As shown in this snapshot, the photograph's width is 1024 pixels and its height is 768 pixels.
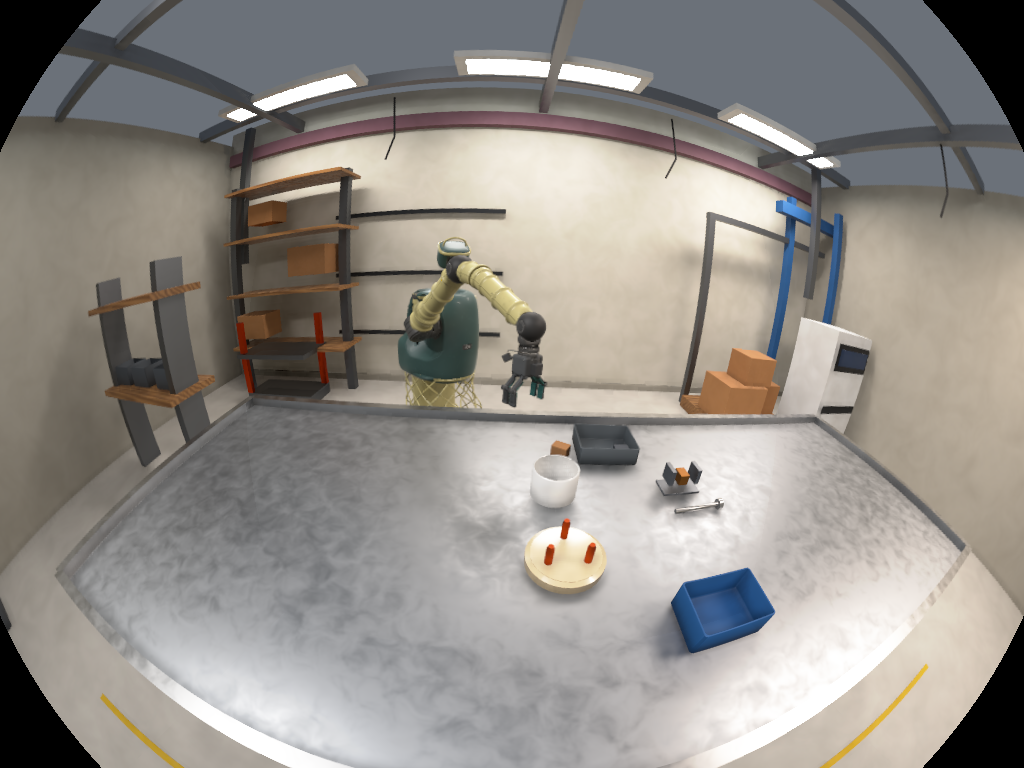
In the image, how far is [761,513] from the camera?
0.853 m

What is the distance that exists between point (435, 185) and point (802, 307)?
5.395 metres

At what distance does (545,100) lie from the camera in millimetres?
2607

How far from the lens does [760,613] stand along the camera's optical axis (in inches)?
19.32

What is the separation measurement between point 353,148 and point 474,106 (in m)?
1.483

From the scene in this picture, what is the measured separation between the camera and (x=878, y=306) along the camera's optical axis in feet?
7.641

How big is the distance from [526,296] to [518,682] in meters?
3.626

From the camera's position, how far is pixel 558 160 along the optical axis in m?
3.155

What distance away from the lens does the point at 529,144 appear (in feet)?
10.112

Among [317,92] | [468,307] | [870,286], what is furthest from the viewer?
[870,286]

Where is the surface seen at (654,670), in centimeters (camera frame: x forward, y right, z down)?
(45.1, 27.8, 55.8)

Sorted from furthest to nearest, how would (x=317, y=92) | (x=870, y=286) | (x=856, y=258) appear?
1. (x=856, y=258)
2. (x=870, y=286)
3. (x=317, y=92)

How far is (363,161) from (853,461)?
4985 millimetres

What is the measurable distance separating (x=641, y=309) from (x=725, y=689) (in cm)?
390.1

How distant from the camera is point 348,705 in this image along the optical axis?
1.156 ft

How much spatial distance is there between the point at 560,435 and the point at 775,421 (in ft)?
4.135

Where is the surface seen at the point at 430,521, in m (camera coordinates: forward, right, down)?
(0.851, -0.221, 0.374)

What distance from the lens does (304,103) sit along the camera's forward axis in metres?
2.212

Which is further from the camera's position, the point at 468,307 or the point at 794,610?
the point at 468,307

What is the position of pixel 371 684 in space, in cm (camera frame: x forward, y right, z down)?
(40.6, -25.6, 54.7)

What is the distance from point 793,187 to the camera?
9.825 feet

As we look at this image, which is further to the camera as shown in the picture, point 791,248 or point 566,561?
point 791,248

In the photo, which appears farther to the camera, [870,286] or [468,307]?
[870,286]
